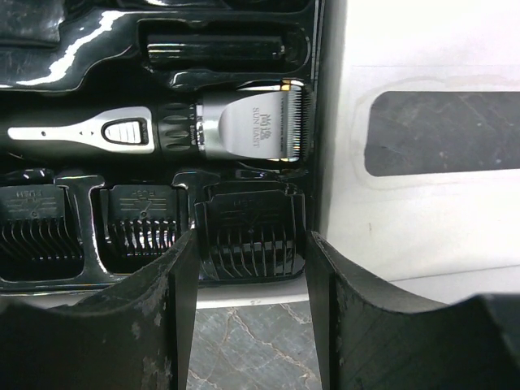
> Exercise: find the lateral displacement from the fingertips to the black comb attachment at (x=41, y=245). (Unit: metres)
Approximately 0.125 metres to the left.
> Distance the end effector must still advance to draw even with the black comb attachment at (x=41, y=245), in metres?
Looks like 0.017 metres.
